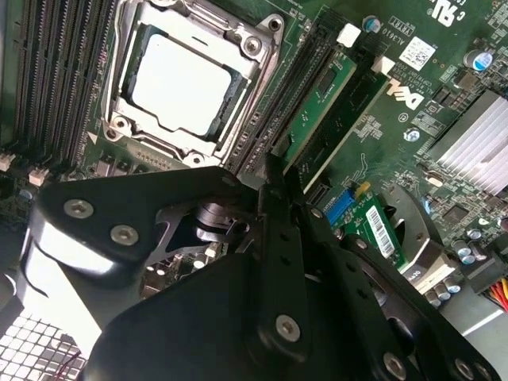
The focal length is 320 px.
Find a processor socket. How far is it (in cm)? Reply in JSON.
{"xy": [193, 67], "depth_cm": 15.4}
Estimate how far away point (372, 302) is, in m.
0.08
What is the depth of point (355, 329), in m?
0.07
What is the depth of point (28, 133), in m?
0.19
